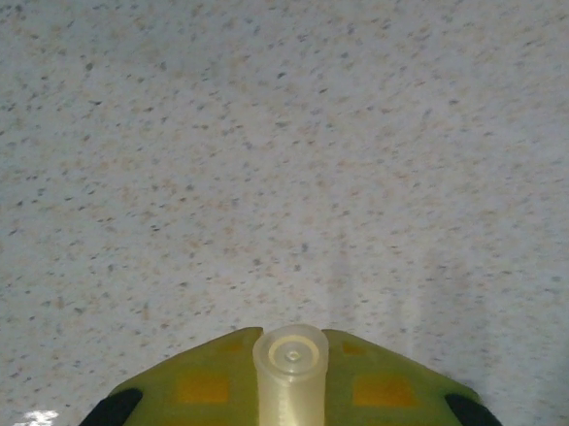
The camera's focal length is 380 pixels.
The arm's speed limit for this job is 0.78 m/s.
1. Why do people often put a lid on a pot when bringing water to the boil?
The lid traps heat, so the water boils sooner.
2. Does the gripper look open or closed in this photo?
Closed or nearly closed
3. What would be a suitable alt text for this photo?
A wrist camera's view of a pale speckled surface, with part of a gripper at the bottom edge.
4. What's the distance to the point at (46, 136) from the camera position?
6.9 inches.
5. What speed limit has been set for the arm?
0.78 m/s
6. Taking 6 inches as the threshold, is the pale cylindrical cap seen at (290, 354) beyond it from the camera? Write 1 for yes and 0 for no.
0
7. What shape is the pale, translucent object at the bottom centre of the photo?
Cylindrical, with a round end
